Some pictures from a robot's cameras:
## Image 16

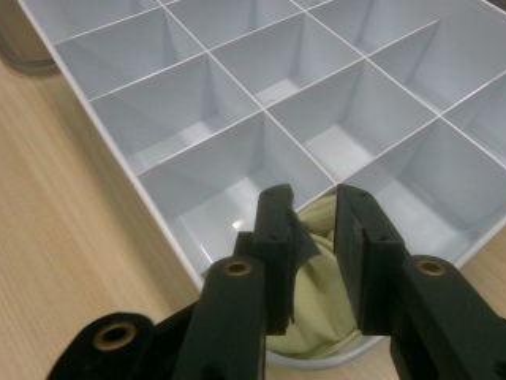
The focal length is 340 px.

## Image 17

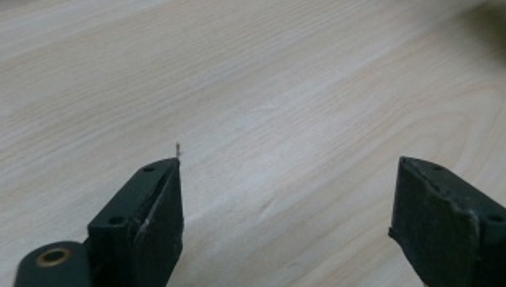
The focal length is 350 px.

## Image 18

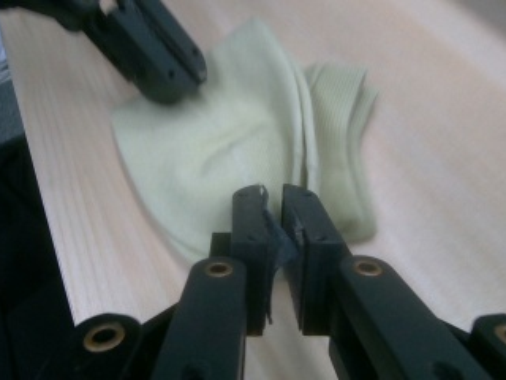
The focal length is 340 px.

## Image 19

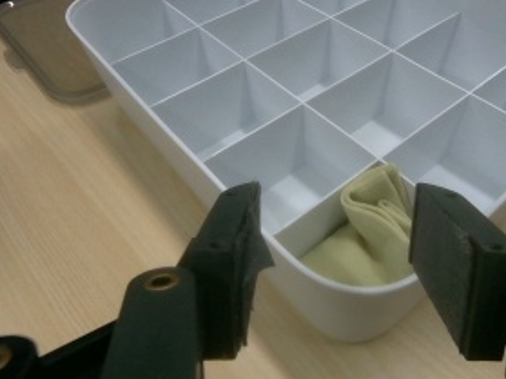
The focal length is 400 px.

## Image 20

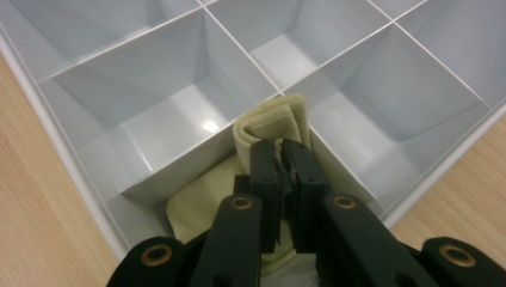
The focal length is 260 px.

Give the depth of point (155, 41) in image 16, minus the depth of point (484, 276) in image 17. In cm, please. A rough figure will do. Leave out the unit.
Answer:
19
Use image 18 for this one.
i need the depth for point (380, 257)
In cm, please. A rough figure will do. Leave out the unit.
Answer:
12
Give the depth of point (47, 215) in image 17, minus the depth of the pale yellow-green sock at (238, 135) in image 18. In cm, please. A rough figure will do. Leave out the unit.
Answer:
-3
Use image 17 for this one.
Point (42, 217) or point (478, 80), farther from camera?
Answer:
point (478, 80)
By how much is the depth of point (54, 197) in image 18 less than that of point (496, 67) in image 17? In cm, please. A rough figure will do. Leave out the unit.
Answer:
4
